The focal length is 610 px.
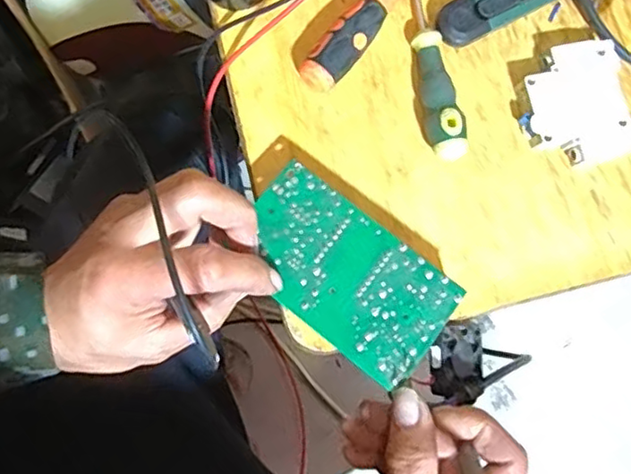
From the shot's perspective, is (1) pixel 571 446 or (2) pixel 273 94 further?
(1) pixel 571 446

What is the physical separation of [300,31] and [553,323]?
698 mm

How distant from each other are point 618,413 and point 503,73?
0.731 metres

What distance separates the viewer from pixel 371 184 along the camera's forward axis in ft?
1.246

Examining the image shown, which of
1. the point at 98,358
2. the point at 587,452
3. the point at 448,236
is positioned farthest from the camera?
the point at 587,452

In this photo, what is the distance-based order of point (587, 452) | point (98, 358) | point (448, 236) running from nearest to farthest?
point (98, 358)
point (448, 236)
point (587, 452)

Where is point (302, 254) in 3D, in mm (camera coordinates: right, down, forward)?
(-7, 9, 344)

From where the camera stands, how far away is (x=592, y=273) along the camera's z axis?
0.385 m

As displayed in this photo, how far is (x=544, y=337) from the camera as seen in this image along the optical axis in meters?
0.922

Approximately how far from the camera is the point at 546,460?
0.928 meters

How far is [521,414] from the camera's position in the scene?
91.4cm

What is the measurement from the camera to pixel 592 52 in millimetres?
382

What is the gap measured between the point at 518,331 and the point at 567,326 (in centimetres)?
7.3

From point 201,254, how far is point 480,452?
17.4 centimetres

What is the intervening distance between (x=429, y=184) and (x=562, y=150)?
0.089 m

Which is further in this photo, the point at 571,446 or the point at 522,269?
the point at 571,446

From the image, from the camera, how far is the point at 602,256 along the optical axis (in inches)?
15.17

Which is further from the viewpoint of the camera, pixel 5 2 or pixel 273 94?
pixel 5 2

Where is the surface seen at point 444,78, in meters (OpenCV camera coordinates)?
(0.080, -0.098, 0.368)

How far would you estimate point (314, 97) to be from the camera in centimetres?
38.2

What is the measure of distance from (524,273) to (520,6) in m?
0.173

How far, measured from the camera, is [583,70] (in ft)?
1.240

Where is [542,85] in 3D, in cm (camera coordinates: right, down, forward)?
(14.4, -9.6, 37.7)
